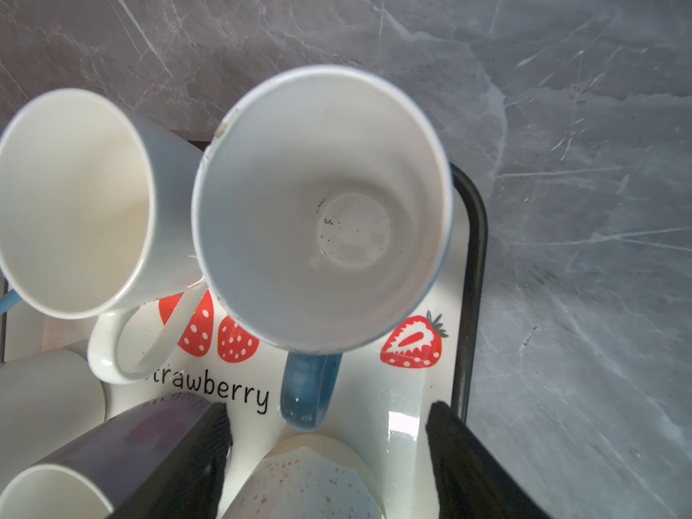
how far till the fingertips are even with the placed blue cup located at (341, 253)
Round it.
10cm in the pointing direction.
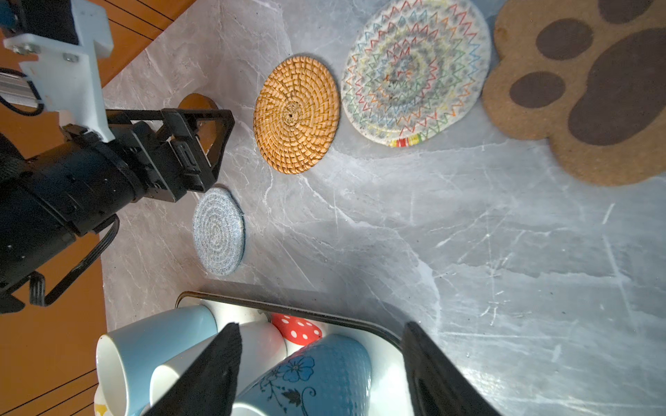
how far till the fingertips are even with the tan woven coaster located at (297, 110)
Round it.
18cm in the pointing direction.
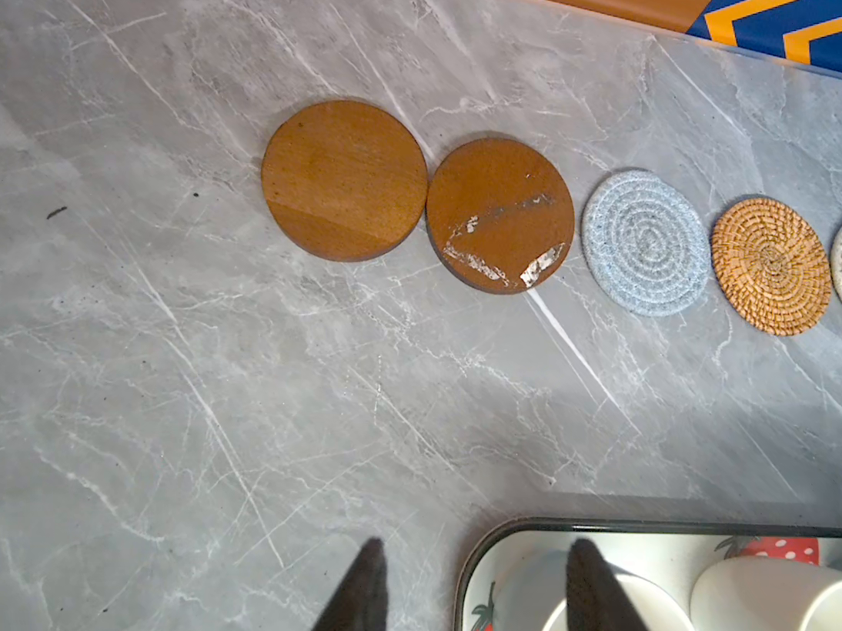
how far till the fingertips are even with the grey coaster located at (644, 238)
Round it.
30cm in the pointing direction.
